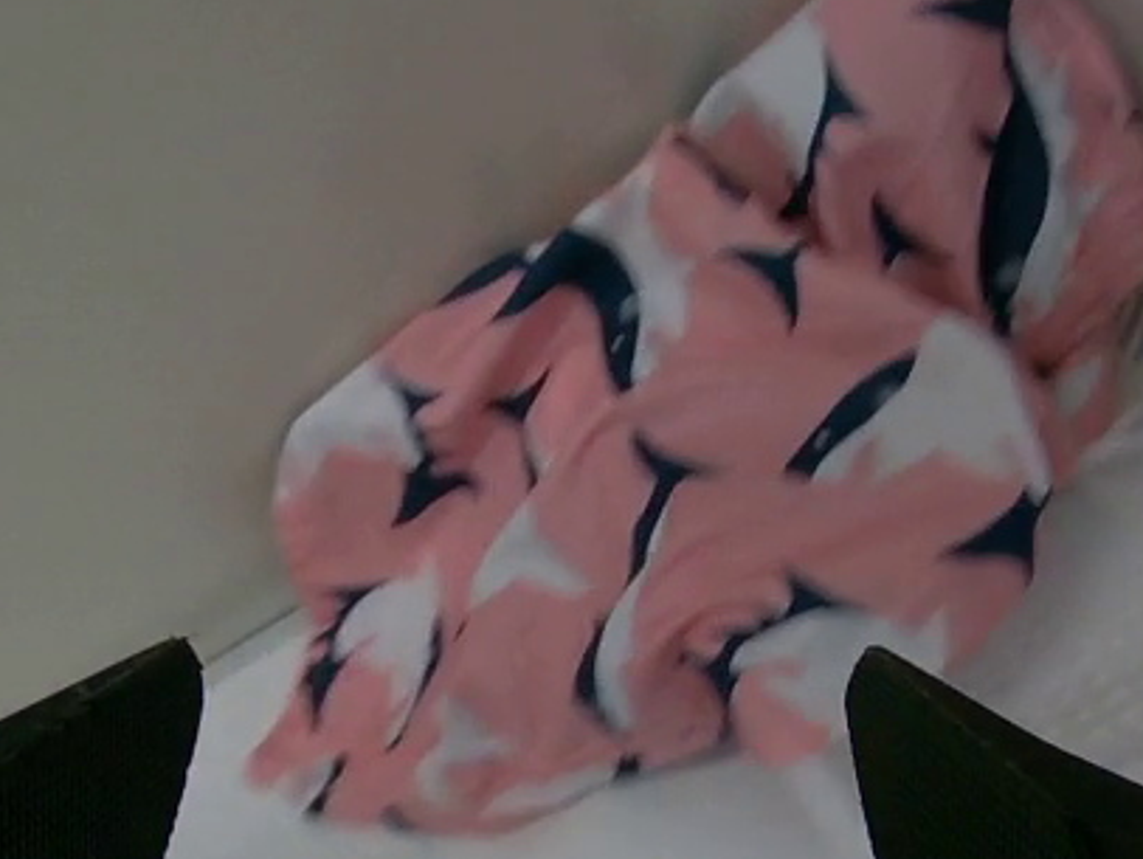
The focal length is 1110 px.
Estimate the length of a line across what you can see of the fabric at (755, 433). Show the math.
Actual span ≈ 50.0 cm
Opposite edges: (308, 804), (1136, 118)
Span in the image = √((1136 - 308)² + (804 - 118)²) = 1075 px
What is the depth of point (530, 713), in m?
0.488
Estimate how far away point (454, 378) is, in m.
0.510
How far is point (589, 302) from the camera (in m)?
0.491
